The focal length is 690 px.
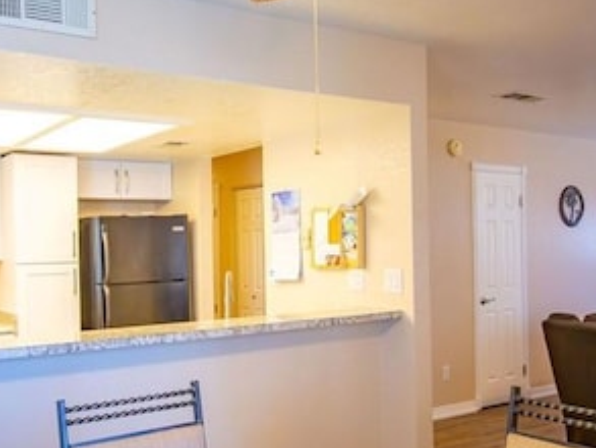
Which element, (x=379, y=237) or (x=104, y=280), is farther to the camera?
(x=104, y=280)

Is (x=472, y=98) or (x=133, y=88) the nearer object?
(x=133, y=88)

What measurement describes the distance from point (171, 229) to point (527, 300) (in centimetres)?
325

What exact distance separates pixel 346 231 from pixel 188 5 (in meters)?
1.52

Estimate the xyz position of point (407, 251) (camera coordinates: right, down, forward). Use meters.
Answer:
(0.55, 0.14, 3.51)

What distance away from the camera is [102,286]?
15.7ft

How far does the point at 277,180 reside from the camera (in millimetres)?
4373

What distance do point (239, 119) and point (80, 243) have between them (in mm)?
1887

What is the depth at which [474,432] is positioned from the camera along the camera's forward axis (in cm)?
511

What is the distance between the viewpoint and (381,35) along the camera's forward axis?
11.1 feet

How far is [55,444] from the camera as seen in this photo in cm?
255

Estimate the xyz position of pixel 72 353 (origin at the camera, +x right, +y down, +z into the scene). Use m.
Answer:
(-0.86, 0.49, 2.56)

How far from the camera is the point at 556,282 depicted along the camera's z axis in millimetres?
6552

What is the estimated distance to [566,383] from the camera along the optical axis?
3.89 meters

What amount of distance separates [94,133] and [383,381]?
2.08 meters

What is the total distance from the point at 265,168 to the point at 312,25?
144 centimetres

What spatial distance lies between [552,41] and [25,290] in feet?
11.2

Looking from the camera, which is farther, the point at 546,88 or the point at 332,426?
the point at 546,88

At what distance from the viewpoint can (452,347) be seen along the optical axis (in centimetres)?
570

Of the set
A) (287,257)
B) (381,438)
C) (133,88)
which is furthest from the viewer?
(287,257)

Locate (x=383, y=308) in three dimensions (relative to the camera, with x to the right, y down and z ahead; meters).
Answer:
(0.44, 0.44, 3.62)

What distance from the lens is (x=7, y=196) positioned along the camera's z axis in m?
4.48

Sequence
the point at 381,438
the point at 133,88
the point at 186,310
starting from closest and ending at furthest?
the point at 133,88 → the point at 381,438 → the point at 186,310
